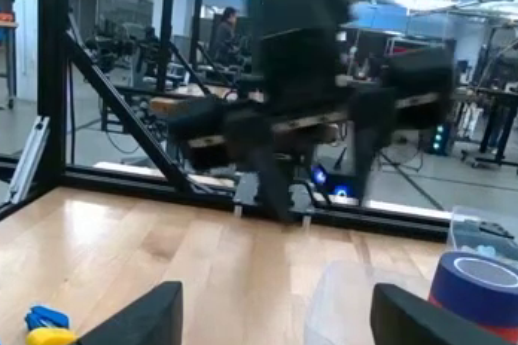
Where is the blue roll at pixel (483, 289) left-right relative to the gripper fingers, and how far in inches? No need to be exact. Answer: right by 6
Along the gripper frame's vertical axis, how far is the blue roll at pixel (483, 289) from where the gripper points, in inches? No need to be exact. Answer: down by 4
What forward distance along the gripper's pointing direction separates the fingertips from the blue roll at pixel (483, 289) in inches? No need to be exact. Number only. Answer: 7
